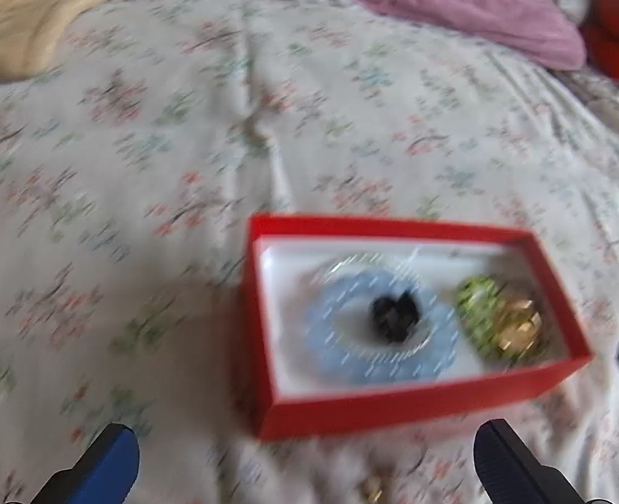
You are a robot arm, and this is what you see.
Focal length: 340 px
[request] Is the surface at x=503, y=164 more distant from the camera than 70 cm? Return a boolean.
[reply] False
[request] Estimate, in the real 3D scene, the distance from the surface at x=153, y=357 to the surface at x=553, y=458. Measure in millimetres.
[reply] The straight-line distance between the surface at x=153, y=357 and the surface at x=553, y=458 is 236 mm.
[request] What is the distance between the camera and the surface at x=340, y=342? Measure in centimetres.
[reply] From where the picture was taken, the surface at x=340, y=342 is about 17.5 cm away.
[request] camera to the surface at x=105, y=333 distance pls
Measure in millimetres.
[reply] From where the picture was taken, the surface at x=105, y=333 is about 186 mm away.
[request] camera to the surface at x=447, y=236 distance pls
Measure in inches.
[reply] The z-distance from the camera to the surface at x=447, y=236 is 8.8 in.
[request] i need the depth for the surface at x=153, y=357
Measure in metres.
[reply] The range from the camera to the surface at x=153, y=357 is 0.184 m.
